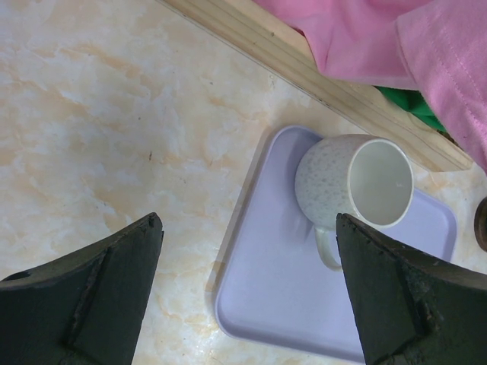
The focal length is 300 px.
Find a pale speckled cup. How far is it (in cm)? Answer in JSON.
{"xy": [358, 175], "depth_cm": 31.3}
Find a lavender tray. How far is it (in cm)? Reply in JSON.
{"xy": [279, 298], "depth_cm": 30.9}
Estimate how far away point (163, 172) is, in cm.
26.8
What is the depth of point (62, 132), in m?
0.238
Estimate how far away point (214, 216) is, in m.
0.285
